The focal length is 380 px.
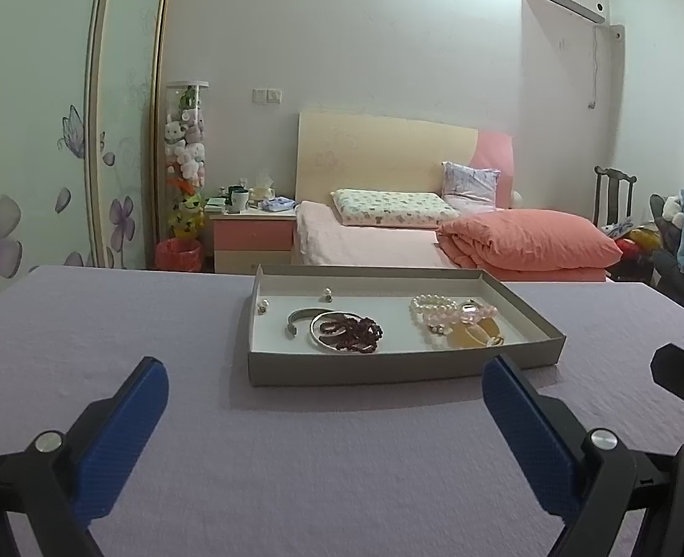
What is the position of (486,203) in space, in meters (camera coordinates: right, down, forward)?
(0.939, -0.475, 2.323)

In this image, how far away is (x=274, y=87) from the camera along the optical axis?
6.826 ft

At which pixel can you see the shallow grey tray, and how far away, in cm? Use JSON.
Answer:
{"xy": [390, 368], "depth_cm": 33.1}

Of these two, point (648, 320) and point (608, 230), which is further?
point (608, 230)

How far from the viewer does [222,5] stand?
1816mm

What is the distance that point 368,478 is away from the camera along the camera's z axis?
23.8 cm

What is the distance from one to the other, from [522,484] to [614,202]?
9.399ft

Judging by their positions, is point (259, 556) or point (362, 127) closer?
point (259, 556)

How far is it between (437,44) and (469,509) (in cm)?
261.1

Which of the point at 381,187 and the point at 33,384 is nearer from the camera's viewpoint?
the point at 33,384

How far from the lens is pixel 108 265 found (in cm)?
151.0

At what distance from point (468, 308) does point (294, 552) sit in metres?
0.309

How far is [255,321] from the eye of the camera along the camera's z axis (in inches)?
16.50

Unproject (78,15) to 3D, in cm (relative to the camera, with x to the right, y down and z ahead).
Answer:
(-96.7, -95.5, 90.4)

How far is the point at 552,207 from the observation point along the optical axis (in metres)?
2.722

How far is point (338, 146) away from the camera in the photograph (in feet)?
7.284

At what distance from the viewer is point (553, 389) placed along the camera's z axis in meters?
0.335

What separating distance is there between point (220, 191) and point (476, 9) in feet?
7.093
